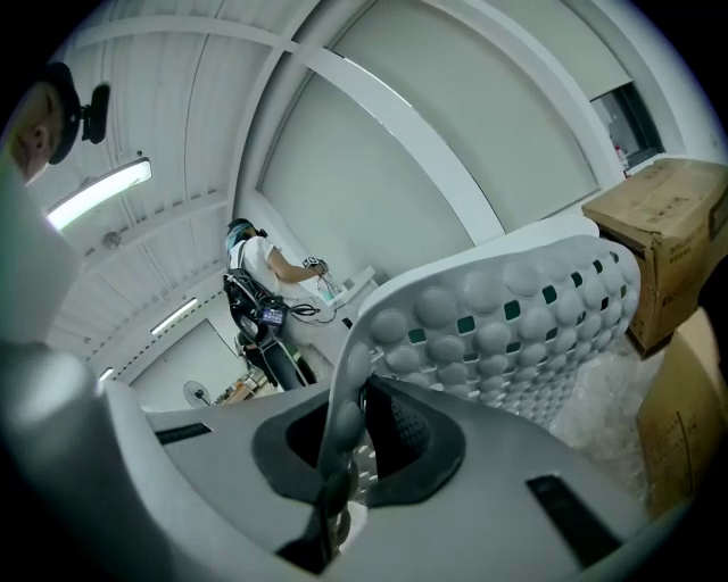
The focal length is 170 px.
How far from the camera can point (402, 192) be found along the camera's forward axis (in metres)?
1.115

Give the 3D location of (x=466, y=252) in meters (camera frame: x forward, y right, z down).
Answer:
(0.996, 0.647, -0.245)

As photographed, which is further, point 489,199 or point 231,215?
point 231,215

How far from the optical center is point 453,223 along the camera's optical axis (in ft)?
3.480

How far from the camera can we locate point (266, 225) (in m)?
1.903

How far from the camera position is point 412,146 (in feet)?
2.758

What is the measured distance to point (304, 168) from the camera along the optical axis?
136.7cm

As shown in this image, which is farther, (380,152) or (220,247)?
(220,247)

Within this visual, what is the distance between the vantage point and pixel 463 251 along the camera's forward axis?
112.6 centimetres

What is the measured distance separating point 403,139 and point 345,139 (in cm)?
50.3

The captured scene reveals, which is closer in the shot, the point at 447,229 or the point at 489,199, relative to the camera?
the point at 489,199

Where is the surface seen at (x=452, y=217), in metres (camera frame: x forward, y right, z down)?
(1.045, 0.586, -0.500)

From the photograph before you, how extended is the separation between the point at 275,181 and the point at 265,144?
42.6 centimetres

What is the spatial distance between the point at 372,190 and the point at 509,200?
935 mm

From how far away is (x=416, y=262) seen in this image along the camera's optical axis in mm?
1357

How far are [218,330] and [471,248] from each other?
17.599 feet

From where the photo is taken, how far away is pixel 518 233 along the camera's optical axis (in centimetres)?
75.3

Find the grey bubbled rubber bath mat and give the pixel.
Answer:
(502, 330)
